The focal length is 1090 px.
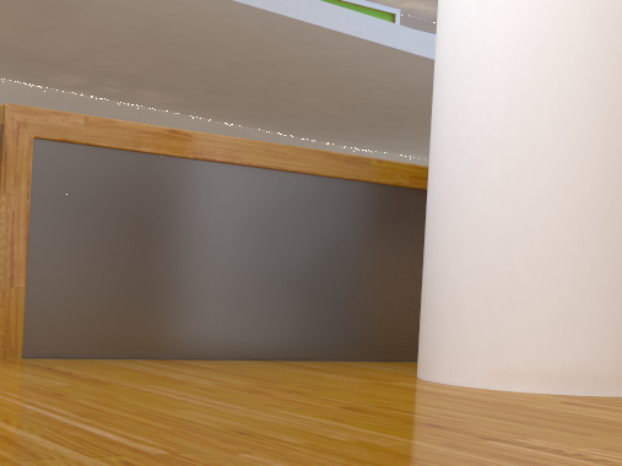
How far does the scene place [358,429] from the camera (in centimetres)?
109

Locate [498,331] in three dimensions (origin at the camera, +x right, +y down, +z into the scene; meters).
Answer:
(0.29, 0.15, 1.65)

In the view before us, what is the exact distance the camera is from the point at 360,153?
605 inches

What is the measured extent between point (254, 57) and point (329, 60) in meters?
0.78

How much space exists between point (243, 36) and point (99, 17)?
1.27m

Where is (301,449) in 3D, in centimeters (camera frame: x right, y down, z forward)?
(-1, 19, 94)

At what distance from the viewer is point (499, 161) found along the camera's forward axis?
1.67 m

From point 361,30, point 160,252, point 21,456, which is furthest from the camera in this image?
point 361,30

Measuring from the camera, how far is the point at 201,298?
6.59ft

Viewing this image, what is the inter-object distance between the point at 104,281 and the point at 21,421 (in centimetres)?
87

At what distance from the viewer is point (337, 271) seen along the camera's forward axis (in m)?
2.16

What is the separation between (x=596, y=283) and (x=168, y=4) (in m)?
8.36

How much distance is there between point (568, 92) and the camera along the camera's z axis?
64.5 inches

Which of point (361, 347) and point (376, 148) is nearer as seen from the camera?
point (361, 347)

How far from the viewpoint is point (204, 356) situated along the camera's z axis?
79.1 inches

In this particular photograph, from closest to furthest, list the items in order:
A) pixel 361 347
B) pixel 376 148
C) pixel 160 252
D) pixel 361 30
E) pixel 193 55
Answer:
pixel 160 252, pixel 361 347, pixel 361 30, pixel 193 55, pixel 376 148

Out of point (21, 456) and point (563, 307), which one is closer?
point (21, 456)

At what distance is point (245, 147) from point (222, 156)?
0.05 m

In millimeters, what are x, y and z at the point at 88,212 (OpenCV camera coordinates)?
(-373, -32, 1904)

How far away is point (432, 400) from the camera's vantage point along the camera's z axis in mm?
1434

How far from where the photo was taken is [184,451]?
2.95 feet

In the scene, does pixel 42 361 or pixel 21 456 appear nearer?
pixel 21 456

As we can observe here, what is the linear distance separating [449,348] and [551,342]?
0.56ft
